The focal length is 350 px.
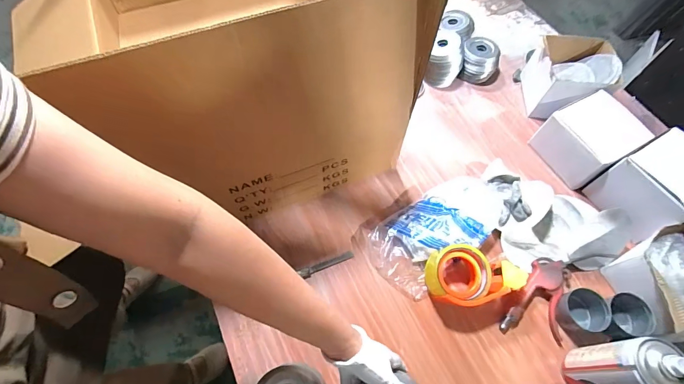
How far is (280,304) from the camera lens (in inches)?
14.28

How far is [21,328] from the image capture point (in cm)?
45.8

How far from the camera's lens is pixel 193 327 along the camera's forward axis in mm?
1261

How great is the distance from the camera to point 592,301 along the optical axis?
582mm

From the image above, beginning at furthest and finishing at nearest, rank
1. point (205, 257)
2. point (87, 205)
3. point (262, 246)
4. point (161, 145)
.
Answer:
point (161, 145) > point (262, 246) > point (205, 257) > point (87, 205)

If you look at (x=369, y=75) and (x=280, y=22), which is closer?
(x=280, y=22)

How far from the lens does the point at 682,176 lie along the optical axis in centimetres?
59.3

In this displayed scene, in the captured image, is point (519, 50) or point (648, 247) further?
point (519, 50)

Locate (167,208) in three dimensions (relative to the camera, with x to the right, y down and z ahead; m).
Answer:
(-0.143, 0.013, 0.291)

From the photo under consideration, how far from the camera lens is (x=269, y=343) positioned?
1.844ft

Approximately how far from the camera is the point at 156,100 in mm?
382

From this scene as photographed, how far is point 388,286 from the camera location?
24.04 inches

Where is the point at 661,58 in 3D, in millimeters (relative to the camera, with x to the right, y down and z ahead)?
(1211, -509, 1346)

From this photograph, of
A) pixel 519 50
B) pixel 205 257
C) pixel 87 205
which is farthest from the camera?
pixel 519 50

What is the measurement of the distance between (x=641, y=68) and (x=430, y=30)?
1470 millimetres

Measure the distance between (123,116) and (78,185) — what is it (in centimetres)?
18.0

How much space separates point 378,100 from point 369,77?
4.4cm

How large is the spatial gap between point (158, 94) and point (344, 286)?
41.2 cm

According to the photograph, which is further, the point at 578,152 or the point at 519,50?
the point at 519,50

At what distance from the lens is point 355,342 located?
40.5cm

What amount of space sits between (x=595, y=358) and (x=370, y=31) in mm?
536

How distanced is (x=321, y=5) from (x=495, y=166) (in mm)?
481

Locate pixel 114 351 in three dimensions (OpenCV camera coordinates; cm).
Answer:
(-77.1, 54.3, 120.2)
